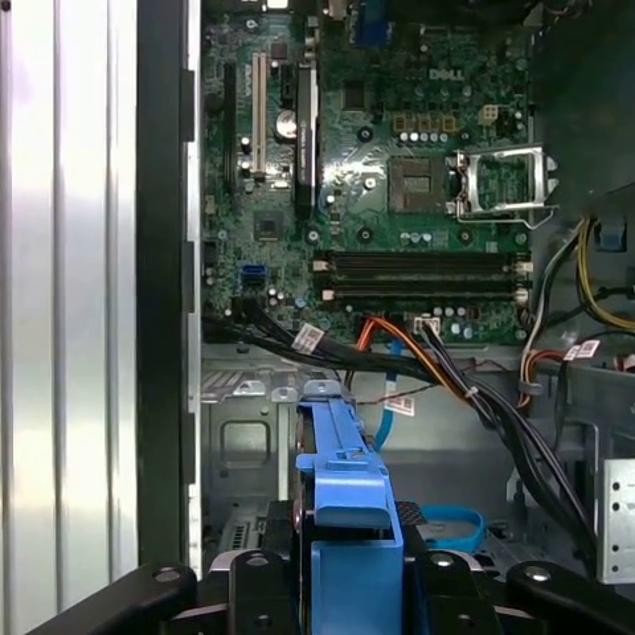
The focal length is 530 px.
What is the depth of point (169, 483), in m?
0.23
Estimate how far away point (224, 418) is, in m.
0.40
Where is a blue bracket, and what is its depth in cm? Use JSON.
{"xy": [357, 574], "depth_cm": 12.0}
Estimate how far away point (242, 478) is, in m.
0.40
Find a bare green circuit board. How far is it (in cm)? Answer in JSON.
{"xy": [431, 93], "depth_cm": 39.0}
